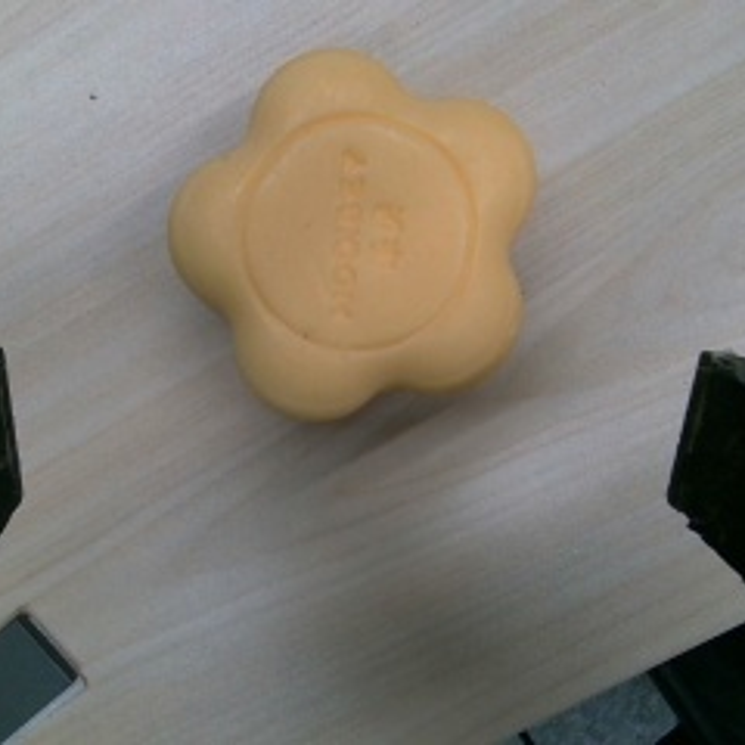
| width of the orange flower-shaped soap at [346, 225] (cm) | 6.0 |
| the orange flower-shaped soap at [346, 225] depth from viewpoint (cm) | 11.1 |
